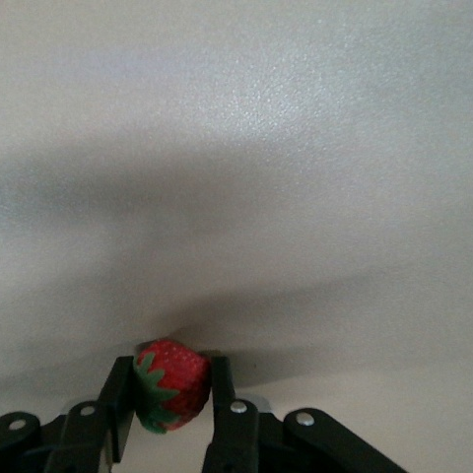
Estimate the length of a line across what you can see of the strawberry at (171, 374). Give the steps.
Actual size ≈ 3.2 cm
Endpoints: (170, 340), (174, 429)
Size in pixels = √((174 − 170)² + (429 − 340)²) = 89 px
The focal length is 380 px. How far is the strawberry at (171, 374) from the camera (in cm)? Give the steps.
Depth = focal length × actual size / size in pixels = 380 × 3.2 / 89 = 13.7 cm
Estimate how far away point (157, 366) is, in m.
0.138
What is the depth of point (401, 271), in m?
0.151
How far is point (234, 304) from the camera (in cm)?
15.5
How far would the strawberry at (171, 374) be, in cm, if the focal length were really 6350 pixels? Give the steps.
Depth = focal length × actual size / size in pixels = 6350 × 3.2 / 89 = 228.3 cm
